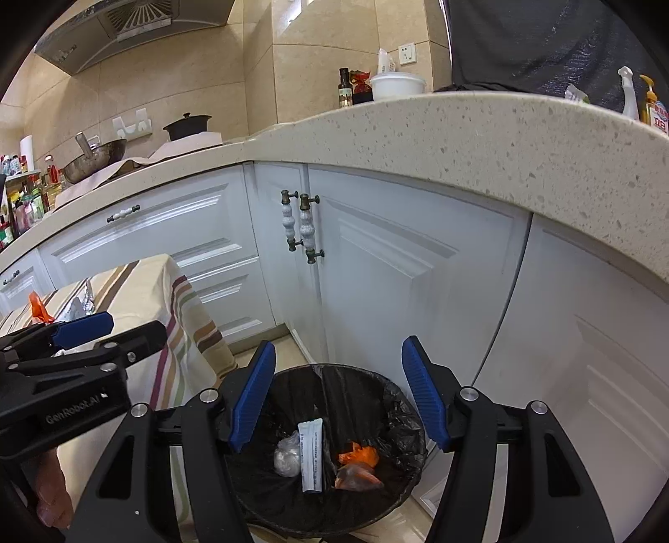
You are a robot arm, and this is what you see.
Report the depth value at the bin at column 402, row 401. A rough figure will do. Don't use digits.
three hundred fourteen millimetres
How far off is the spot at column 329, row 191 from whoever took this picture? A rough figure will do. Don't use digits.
three hundred forty-one millimetres
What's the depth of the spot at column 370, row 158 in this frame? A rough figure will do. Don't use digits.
one hundred ninety-seven millimetres
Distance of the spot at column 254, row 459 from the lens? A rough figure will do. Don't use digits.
three hundred seventeen millimetres
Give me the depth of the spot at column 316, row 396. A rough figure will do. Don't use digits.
three hundred eighty-nine millimetres
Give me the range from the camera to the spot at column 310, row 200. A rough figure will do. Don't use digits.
three hundred seventy-five millimetres
